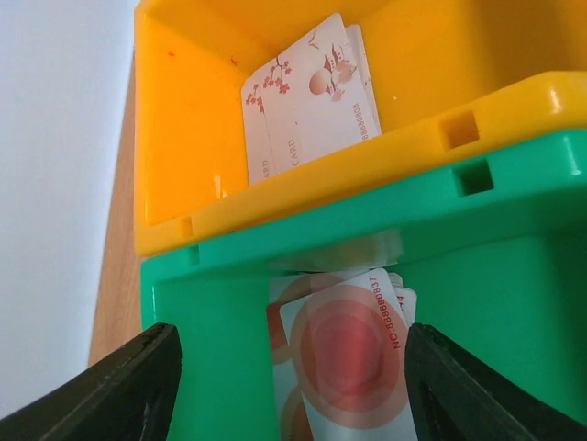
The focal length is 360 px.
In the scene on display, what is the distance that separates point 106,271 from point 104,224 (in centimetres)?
5.0

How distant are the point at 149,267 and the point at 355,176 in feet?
0.30

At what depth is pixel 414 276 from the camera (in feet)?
0.48

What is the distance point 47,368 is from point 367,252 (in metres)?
0.35

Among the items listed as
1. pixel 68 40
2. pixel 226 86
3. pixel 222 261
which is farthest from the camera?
pixel 68 40

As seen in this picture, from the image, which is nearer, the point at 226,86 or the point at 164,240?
the point at 164,240

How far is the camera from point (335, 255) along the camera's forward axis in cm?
11.1

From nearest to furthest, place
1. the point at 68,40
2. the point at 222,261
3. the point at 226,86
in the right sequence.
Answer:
the point at 222,261 → the point at 226,86 → the point at 68,40

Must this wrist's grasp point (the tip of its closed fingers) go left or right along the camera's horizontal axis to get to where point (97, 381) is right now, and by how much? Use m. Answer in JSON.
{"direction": "left", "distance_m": 0.034}

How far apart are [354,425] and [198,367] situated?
0.06 metres

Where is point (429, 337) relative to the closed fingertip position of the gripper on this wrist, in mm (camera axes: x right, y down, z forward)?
(31, -6, -14)

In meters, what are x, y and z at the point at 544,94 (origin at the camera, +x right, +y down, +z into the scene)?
(0.047, -0.023, 0.065)

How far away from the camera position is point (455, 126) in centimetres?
7.3

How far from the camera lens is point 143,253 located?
0.456 ft

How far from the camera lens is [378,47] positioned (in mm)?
169

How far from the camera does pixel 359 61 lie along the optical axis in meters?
0.17

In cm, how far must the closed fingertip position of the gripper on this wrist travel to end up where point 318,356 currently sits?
5.6

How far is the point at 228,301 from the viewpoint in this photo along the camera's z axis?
153 millimetres

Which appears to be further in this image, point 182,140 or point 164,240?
point 182,140

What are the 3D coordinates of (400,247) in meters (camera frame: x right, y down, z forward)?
(0.034, 0.009, 0.110)

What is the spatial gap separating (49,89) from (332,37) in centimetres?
26.6

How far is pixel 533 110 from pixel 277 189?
0.197 ft

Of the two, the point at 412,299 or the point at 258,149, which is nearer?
the point at 412,299

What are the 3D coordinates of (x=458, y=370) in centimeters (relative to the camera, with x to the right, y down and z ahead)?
(3.1, 2.9, 6.7)

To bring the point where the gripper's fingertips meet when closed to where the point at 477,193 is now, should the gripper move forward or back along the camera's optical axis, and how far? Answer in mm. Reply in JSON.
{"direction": "back", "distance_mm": 22}

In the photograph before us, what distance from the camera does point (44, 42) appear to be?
0.986 feet

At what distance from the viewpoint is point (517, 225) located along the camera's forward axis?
10.2cm
